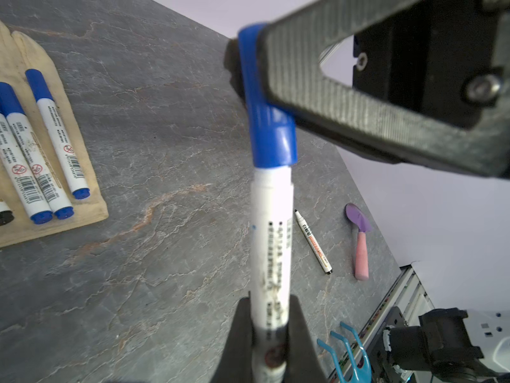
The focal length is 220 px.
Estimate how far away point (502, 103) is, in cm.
5.8
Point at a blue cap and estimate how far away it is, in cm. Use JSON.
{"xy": [271, 123], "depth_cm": 5.6}
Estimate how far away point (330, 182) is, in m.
0.569
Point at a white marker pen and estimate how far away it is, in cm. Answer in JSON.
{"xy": [62, 145], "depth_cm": 21.0}
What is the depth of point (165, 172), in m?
0.289
